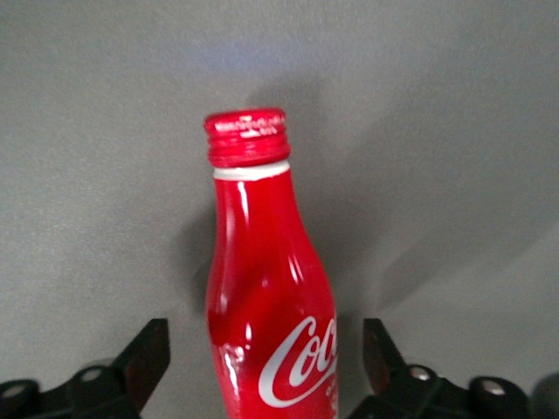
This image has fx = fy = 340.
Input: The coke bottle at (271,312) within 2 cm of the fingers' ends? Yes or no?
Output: no
